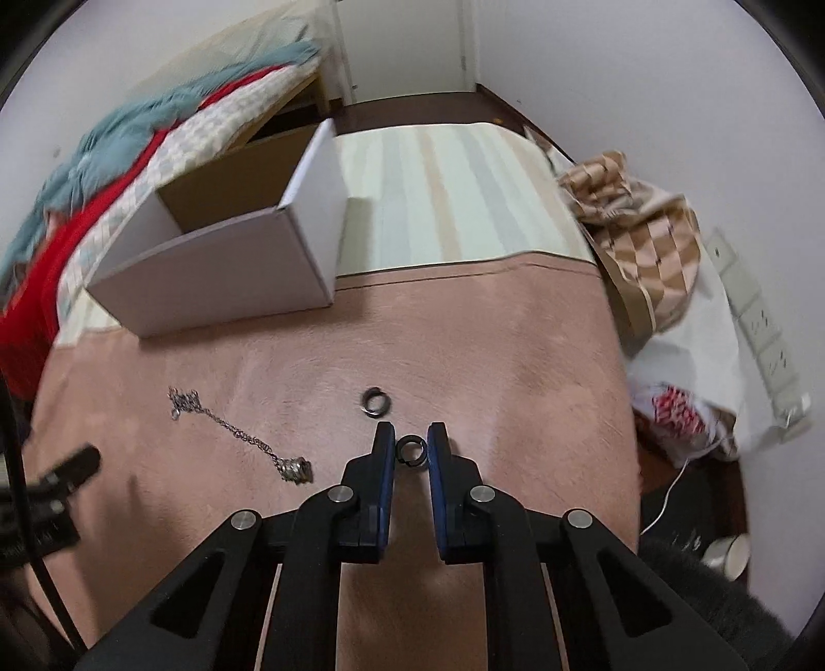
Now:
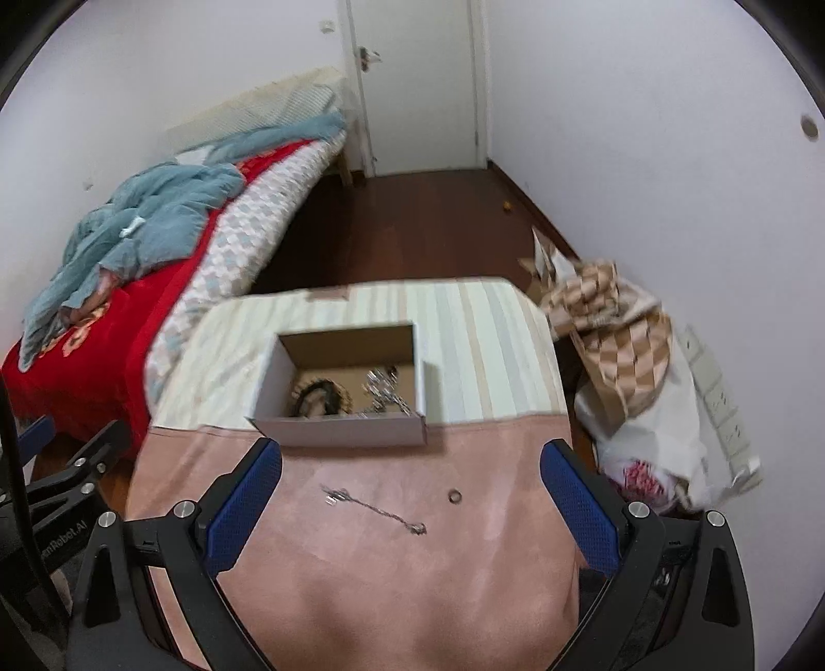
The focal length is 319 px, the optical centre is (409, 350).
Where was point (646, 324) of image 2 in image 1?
[667, 221]
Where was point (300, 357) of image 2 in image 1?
[186, 218]
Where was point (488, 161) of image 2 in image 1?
[476, 85]
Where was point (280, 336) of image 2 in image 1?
[158, 189]
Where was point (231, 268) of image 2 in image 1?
[165, 173]
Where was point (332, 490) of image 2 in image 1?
[180, 395]
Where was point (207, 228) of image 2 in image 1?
[150, 145]
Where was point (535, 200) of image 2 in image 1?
[528, 114]
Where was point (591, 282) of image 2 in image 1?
[598, 166]
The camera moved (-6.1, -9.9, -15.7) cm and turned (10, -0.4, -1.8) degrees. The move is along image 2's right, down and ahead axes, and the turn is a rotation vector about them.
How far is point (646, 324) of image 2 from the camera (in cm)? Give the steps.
Match in image 1: (667, 221)
Lens distortion: too large to triangulate
Estimated depth ~ 63.0 cm
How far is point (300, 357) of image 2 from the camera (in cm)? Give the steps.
Match in image 1: (186, 218)
Lens distortion: too large to triangulate
Estimated depth ~ 40.3 cm
